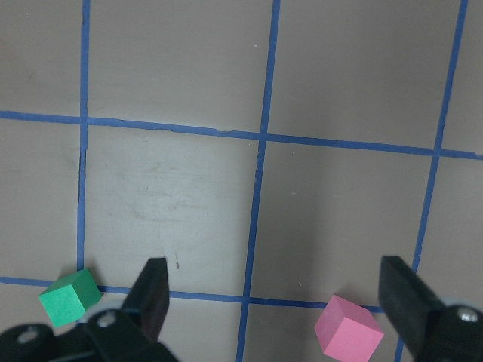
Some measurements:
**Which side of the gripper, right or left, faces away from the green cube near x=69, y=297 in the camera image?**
Right

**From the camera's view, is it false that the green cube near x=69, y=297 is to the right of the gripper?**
Yes

